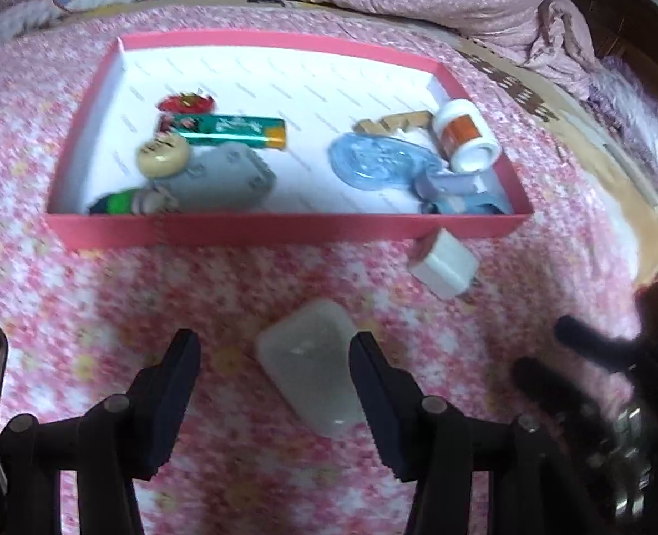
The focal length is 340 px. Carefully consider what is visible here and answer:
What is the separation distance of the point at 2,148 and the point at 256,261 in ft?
0.670

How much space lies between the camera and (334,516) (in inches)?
4.78

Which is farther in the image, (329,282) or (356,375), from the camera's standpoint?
(329,282)

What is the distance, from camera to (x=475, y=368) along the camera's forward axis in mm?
173

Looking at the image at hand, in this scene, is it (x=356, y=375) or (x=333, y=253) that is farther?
(x=333, y=253)

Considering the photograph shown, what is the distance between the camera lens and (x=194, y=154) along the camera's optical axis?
17.4cm

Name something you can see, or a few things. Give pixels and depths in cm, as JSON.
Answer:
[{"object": "white rounded case", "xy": [314, 364], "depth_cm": 13.3}]

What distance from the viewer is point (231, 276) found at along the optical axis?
0.510 ft

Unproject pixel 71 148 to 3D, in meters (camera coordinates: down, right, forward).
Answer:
(-0.062, -0.131, 0.131)

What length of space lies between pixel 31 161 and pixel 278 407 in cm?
20.9

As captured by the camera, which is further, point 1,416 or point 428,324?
point 428,324

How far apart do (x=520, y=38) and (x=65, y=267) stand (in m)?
1.025

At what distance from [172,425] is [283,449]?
6.7 cm

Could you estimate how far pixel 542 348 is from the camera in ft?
0.629

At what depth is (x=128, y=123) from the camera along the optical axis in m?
0.174

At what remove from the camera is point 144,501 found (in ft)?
0.331

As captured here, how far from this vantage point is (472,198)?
0.203 meters

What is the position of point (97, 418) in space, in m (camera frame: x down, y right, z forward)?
(0.038, -0.053, 0.062)
